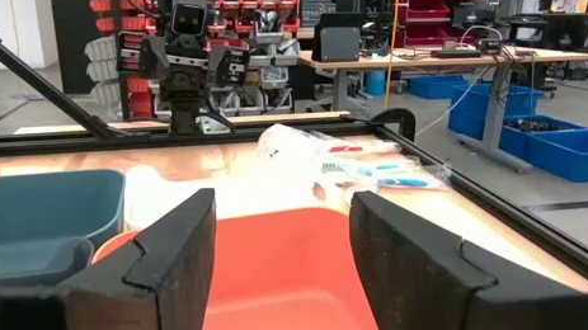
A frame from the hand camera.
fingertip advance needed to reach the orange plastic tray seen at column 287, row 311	19.0 cm.
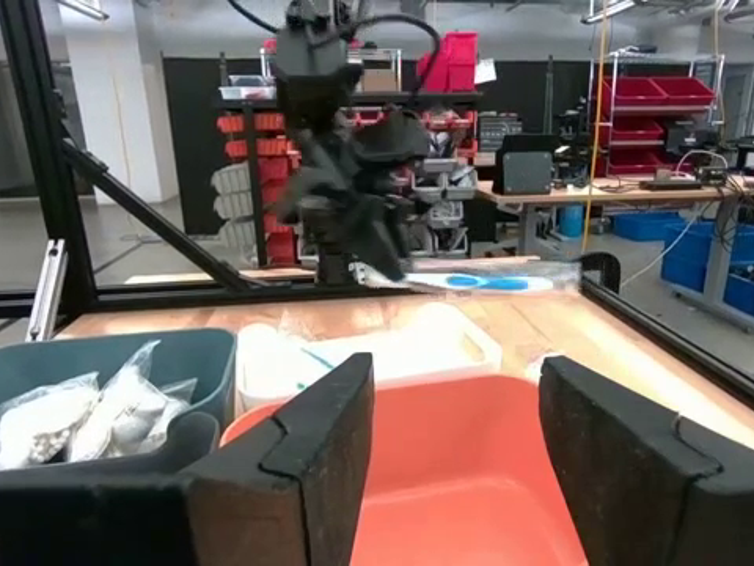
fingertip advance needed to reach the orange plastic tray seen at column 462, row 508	18.7 cm.
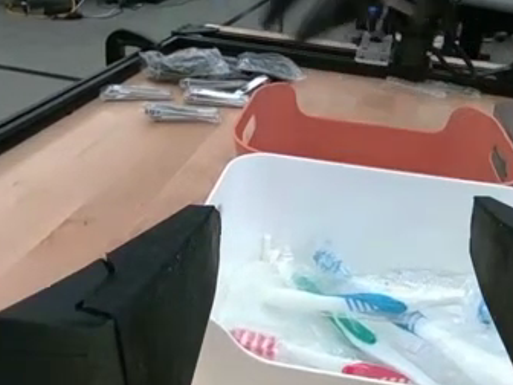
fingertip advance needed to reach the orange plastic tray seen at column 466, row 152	30.3 cm.
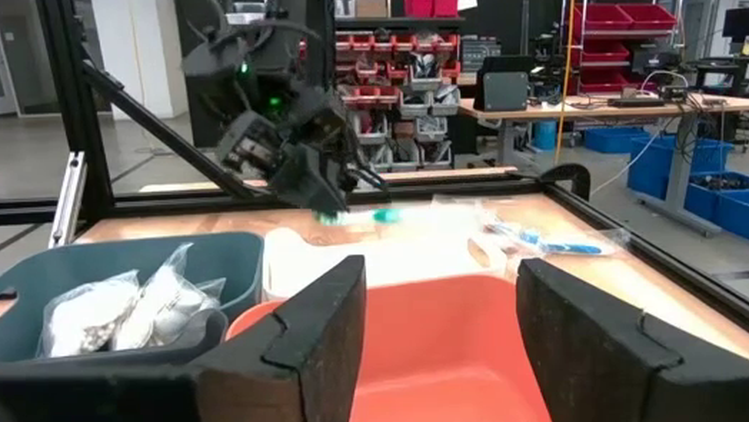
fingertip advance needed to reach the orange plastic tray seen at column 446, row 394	18.9 cm.
